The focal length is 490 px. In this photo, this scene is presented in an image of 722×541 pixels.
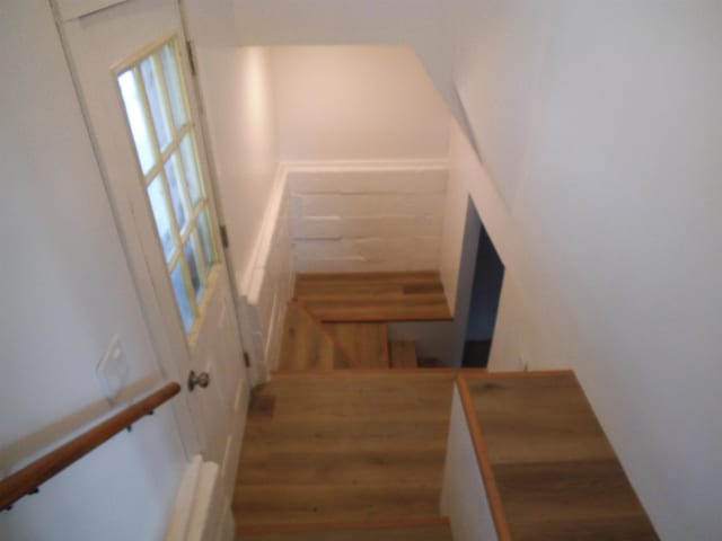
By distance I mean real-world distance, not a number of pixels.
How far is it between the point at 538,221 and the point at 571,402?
2.45 feet

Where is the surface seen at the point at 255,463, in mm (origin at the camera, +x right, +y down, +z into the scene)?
(-577, 1058, 2678)

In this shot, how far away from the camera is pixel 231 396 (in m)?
2.59

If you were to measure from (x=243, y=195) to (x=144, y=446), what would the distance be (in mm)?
1761

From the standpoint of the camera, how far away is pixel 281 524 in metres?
2.32

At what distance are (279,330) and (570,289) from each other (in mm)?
2415

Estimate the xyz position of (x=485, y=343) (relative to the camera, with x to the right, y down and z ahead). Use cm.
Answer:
(140, 82, 551)

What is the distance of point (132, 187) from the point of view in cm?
139

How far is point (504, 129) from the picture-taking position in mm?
2275

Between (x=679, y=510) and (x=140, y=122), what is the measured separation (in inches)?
74.1

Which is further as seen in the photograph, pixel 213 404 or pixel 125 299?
pixel 213 404

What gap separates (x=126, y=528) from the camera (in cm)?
129

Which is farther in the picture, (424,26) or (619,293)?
(424,26)

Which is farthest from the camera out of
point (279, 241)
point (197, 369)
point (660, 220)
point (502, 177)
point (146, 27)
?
point (279, 241)

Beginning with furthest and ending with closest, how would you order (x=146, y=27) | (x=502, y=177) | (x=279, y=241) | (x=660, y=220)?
1. (x=279, y=241)
2. (x=502, y=177)
3. (x=146, y=27)
4. (x=660, y=220)

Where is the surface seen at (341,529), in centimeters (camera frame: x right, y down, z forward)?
(-9, 115, 217)

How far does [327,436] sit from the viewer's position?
2822mm

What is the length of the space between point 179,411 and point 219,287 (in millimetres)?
776

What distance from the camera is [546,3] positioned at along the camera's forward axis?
1.75 meters

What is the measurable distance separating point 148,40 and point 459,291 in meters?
3.40

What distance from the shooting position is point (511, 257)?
2.48 metres

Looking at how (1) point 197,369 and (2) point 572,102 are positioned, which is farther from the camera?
(1) point 197,369

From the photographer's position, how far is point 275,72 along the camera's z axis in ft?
13.8
